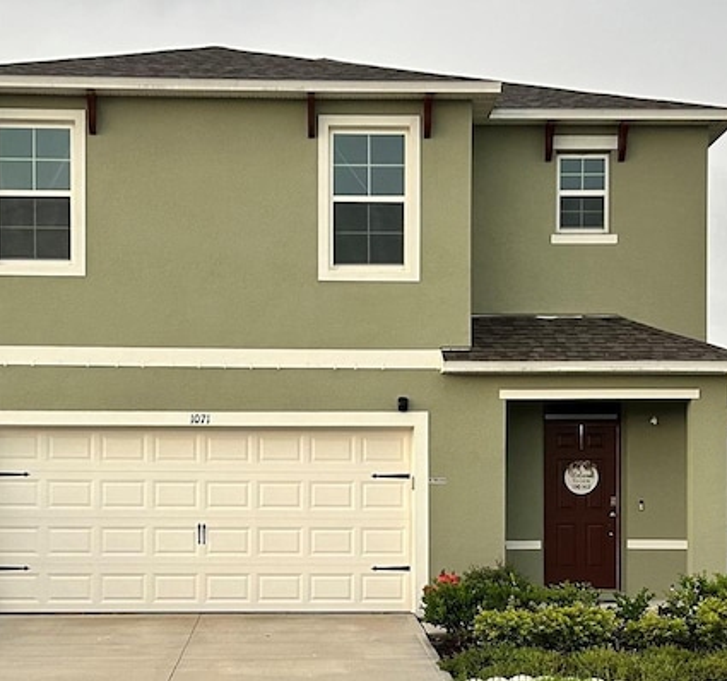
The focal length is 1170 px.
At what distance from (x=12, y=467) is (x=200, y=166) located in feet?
13.6

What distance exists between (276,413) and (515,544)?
3504 millimetres

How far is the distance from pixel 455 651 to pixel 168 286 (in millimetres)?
5245

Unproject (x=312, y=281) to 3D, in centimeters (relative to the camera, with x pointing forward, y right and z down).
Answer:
(1374, -60, -70)

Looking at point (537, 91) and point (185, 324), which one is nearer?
point (185, 324)

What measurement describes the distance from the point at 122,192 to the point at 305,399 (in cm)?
324

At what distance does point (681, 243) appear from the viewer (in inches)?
612

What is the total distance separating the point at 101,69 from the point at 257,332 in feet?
12.0

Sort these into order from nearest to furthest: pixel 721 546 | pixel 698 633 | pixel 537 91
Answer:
pixel 698 633 < pixel 721 546 < pixel 537 91

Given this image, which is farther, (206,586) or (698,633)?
(206,586)

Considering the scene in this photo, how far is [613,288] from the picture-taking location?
15450mm

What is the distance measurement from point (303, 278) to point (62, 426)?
329 centimetres

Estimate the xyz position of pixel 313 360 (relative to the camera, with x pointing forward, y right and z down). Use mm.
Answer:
(13698, -582, 228)

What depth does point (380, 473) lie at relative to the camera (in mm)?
13884

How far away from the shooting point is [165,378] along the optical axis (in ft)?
44.7

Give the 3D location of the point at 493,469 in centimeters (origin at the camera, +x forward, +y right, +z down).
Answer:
(1372, 151, 149)

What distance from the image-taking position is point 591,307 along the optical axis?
50.6 ft

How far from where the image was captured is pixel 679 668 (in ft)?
33.9

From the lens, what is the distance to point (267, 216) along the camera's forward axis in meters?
13.7

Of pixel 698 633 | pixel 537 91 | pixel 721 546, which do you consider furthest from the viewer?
pixel 537 91

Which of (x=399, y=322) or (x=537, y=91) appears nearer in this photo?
(x=399, y=322)

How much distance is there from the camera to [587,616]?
11088mm

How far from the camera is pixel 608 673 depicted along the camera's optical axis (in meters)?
10.1
